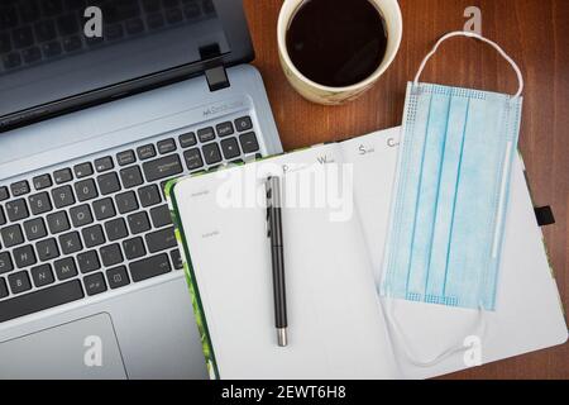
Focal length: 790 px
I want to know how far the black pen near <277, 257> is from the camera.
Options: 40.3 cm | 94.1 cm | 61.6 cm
61.6 cm
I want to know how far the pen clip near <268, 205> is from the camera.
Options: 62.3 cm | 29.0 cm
62.3 cm
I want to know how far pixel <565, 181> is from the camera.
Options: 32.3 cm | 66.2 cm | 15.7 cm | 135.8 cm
66.2 cm
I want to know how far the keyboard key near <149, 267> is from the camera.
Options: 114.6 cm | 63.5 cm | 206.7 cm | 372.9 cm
63.5 cm
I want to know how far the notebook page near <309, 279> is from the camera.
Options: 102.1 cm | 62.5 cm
62.5 cm
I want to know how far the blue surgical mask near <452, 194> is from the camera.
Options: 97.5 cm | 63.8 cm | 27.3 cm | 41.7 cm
63.8 cm
